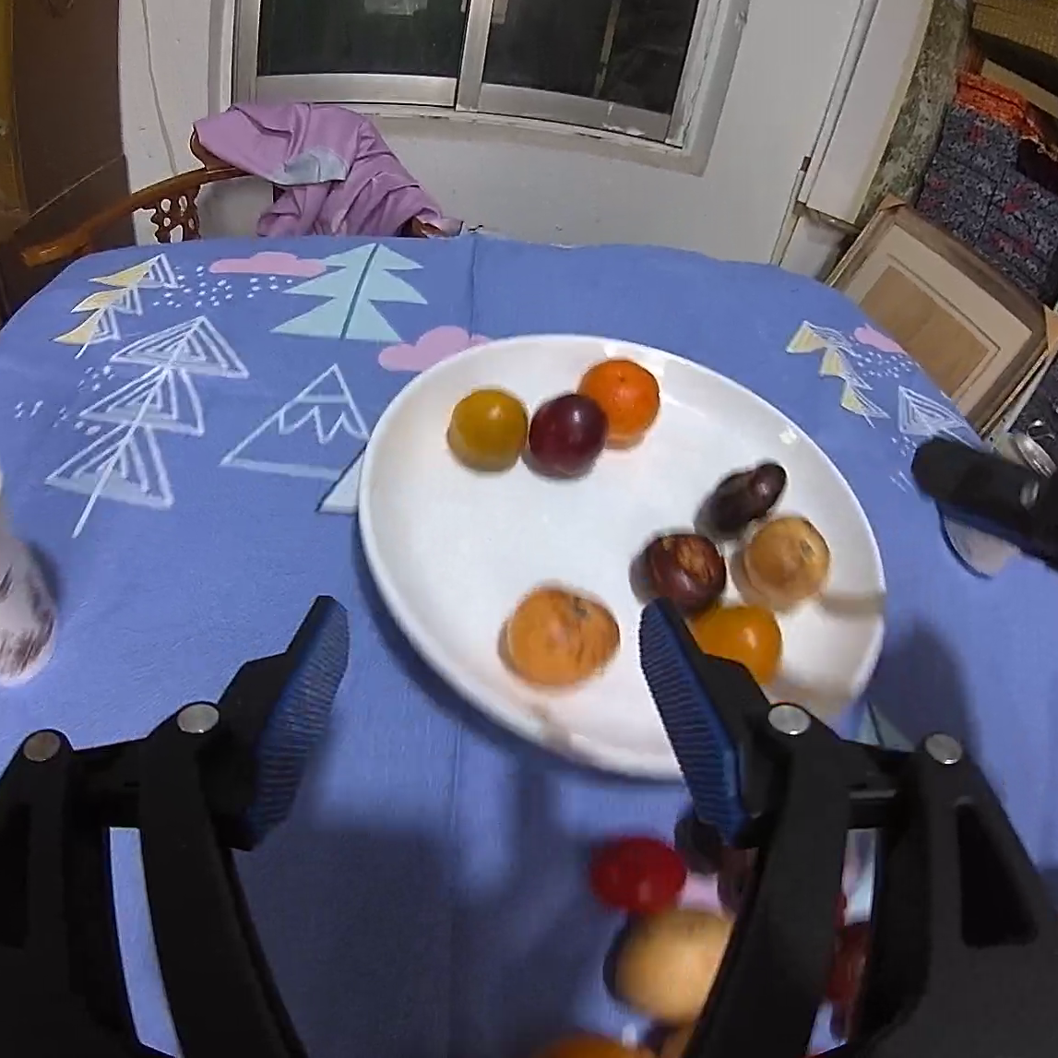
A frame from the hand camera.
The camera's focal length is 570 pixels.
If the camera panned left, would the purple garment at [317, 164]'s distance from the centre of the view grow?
No.
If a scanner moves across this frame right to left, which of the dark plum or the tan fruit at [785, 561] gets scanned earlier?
The tan fruit.
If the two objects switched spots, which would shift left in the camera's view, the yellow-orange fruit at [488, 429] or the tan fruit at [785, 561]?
The tan fruit.
